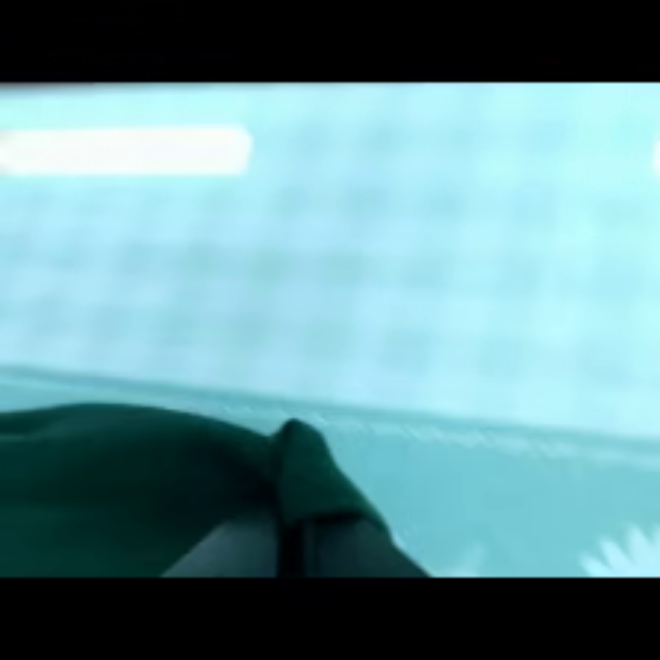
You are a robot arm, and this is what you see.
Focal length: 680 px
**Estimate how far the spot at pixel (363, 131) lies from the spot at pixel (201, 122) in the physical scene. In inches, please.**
About 7.2in.

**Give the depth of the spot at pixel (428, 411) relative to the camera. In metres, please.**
0.578m.

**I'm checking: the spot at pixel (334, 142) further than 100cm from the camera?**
No.

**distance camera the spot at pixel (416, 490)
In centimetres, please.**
Somewhere near 55.9cm.

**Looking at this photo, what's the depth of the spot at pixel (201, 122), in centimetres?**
It's 74.2cm away.

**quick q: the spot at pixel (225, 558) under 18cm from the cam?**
Yes.

